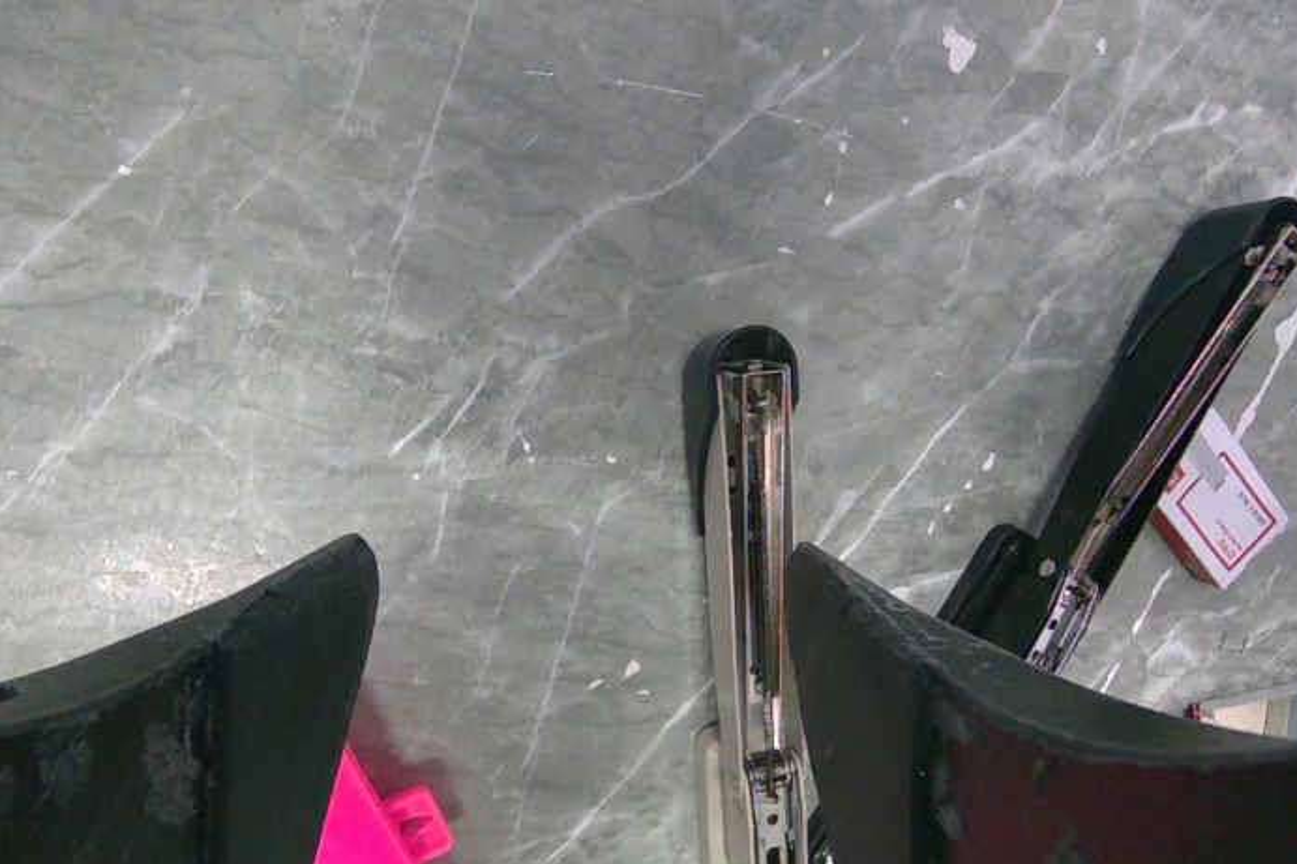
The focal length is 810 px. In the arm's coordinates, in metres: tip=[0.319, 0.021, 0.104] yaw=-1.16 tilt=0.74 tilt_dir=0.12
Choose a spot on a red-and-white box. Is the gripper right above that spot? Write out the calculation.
Red-and-white box: pixel (1222, 520)
Spot straight below the gripper: (508, 454)
Error right in the image ~ 0.267 m
Error up in the image ~ -0.031 m
Image right, in the arm's axes = (cos(yaw), sin(yaw)) = (cos(-1.16), sin(-1.16)) = (0.399, -0.917)
Image up, in the arm's axes = (-sin(yaw), cos(yaw)) = (0.917, 0.399)
Move = error right * image right + error up * image up = 0.267 * (0.399, -0.917) + (-0.031) * (0.917, 0.399) = (0.078, -0.257) m
Target = tip + move = (0.319, 0.021) + (0.078, -0.257) = (0.397, -0.236) m
Distance to move = sqrt(0.078**2 + (-0.257)**2) = 0.269 m
Lined up (within 0.02 m)? 0.269 >= 0.02, so no
